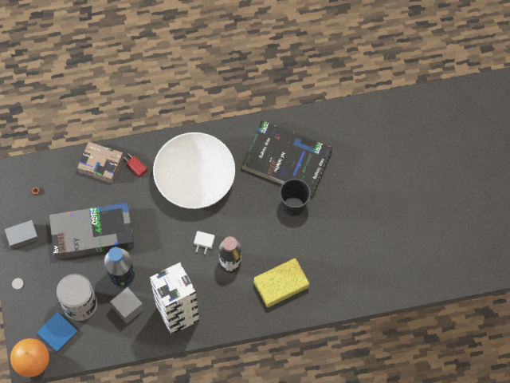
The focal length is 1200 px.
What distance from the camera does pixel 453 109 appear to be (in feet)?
9.195

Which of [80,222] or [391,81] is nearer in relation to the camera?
[80,222]

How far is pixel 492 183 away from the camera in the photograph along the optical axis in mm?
2735

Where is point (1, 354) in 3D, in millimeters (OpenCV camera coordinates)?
(-738, 474, 3503)

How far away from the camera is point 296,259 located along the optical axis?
2.628m

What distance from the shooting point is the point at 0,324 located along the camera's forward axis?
3.536 meters

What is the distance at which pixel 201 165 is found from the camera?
2739 millimetres

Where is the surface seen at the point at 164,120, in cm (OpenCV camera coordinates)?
(-28.4, -22.4, 378.4)

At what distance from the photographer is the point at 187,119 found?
378.6cm

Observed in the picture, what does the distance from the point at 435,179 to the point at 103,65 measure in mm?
1478

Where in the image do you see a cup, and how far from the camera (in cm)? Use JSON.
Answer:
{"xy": [294, 196], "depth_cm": 271.3}

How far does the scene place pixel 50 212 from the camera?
2.697 m

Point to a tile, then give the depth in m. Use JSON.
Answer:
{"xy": [56, 332], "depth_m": 2.588}

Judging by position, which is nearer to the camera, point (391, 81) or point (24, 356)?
point (24, 356)

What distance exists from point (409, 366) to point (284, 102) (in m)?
0.920

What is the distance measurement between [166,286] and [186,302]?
0.194 feet

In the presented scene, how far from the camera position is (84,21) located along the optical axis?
3.910 m

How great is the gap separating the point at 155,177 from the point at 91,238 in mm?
197
